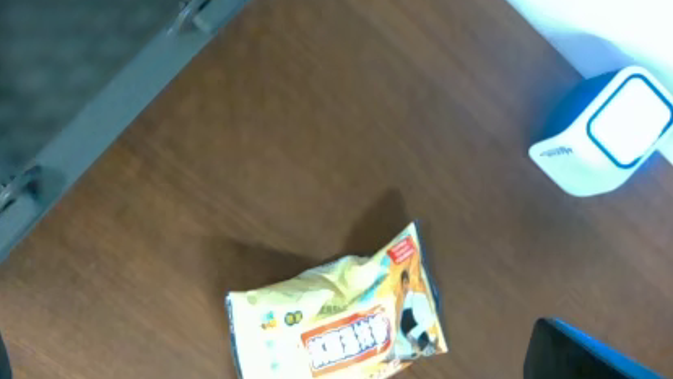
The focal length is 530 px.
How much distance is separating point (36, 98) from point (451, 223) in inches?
16.52

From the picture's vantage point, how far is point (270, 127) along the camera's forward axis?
508 millimetres

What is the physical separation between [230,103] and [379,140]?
0.16m

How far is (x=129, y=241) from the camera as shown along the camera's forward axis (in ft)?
1.46

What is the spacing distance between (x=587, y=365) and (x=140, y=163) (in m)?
0.43

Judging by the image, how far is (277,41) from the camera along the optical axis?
519mm

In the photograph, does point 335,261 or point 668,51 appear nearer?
point 335,261

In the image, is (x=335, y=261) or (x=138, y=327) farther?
(x=335, y=261)

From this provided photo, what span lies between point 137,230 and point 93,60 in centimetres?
15.0

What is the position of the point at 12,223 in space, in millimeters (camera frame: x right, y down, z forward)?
(-109, 12, 166)

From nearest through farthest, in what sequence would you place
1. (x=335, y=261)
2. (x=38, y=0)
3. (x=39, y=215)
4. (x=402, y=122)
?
(x=39, y=215) < (x=38, y=0) < (x=335, y=261) < (x=402, y=122)

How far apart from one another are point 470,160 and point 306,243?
0.697 feet

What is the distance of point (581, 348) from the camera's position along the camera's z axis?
0.09m

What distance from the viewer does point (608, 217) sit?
671 millimetres

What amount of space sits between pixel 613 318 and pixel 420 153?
0.31 m

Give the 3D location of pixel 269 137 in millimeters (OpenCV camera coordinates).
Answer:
(-66, -51, 506)

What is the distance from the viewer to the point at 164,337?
0.45 meters

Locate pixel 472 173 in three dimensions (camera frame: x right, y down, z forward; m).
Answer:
(0.146, -0.019, 0.598)

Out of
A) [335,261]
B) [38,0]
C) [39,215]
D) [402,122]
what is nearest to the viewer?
[39,215]

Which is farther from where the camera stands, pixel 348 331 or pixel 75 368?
pixel 348 331

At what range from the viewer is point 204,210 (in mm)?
473

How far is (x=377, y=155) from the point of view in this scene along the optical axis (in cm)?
55.3

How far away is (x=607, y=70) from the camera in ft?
2.17
